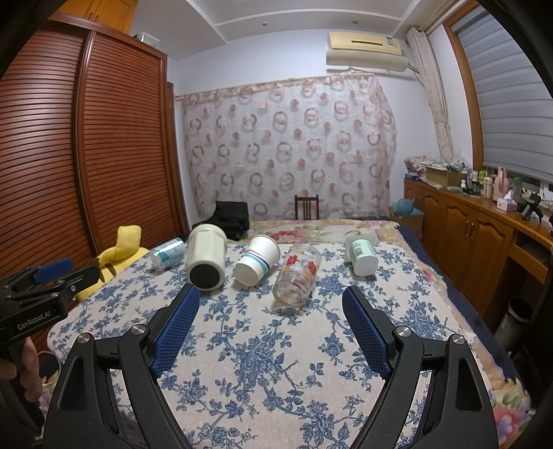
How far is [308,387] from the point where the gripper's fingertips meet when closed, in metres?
0.14

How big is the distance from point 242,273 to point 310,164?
1.88 metres

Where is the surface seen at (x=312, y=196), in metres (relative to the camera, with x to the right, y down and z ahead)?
(0.429, -0.337, 2.131)

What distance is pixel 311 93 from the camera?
5.886ft

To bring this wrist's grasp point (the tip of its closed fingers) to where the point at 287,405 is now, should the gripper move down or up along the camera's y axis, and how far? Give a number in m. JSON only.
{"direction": "down", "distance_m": 0.134}

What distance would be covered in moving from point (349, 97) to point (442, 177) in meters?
1.18

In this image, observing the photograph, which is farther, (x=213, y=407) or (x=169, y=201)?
(x=169, y=201)

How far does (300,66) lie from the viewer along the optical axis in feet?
5.64

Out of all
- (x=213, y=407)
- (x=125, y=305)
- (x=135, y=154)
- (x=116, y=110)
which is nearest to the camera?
(x=213, y=407)

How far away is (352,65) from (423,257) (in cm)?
195.4

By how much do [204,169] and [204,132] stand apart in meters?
0.41

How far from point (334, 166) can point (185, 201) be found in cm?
168.8

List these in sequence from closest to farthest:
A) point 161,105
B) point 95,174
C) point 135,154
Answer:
point 95,174 → point 135,154 → point 161,105

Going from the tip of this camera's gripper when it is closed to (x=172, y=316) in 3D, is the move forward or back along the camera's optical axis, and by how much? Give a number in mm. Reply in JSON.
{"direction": "back", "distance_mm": 46}

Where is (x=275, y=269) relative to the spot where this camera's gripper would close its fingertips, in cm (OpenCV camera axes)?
(0.9, 4.4, 28.5)

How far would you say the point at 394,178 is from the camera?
1.92 m

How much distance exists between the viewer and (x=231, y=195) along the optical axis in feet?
7.43

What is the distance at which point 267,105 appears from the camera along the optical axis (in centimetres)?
190.6

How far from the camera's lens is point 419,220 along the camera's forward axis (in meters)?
1.53

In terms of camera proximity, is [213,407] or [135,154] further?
[135,154]

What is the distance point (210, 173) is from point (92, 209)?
1.61 m

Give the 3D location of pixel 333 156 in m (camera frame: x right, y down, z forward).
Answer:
(0.620, -0.723, 1.967)

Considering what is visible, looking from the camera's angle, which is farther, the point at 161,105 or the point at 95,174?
the point at 161,105

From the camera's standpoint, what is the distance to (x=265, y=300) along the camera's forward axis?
1.067 ft

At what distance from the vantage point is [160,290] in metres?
0.36

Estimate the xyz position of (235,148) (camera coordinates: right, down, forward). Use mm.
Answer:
(-370, -844, 2096)

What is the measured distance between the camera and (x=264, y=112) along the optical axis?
6.358 ft
